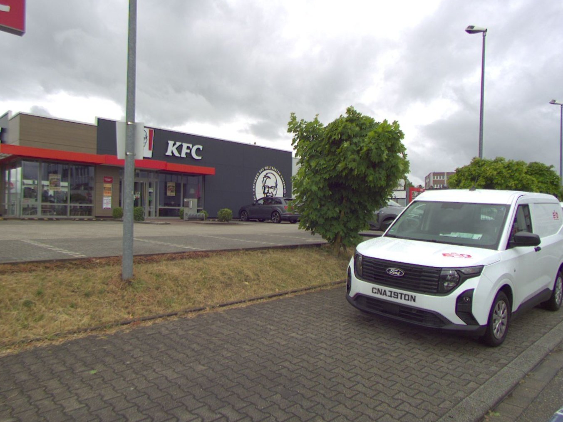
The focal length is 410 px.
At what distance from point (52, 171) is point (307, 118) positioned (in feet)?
57.0

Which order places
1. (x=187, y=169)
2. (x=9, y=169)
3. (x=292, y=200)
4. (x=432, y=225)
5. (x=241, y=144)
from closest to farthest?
(x=432, y=225)
(x=292, y=200)
(x=9, y=169)
(x=187, y=169)
(x=241, y=144)

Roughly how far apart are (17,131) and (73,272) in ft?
60.8

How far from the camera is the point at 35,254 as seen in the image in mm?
6331

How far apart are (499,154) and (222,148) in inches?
761

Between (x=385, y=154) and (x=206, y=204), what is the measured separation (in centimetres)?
2183

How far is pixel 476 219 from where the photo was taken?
27.0 feet

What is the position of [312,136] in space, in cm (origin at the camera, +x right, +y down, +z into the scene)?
(67, -157, 921)

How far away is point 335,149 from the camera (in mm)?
8491

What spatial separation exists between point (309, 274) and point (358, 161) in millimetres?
2214

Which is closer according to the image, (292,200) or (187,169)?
(292,200)

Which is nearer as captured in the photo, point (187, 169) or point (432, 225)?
point (432, 225)

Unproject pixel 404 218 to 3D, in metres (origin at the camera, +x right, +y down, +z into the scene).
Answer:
(1.78, 0.11, 6.27)

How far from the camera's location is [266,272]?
7.31m

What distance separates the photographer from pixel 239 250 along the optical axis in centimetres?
785

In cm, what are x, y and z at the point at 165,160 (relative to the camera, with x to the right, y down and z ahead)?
(-721, -303, 2497)

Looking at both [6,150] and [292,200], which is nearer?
[292,200]

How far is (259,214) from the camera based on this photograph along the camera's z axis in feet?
91.2

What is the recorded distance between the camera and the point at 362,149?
26.4 ft

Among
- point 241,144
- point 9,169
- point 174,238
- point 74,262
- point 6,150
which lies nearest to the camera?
point 74,262

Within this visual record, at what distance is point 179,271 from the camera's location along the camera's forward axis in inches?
247

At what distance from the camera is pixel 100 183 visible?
75.0ft

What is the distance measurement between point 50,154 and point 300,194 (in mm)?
16765
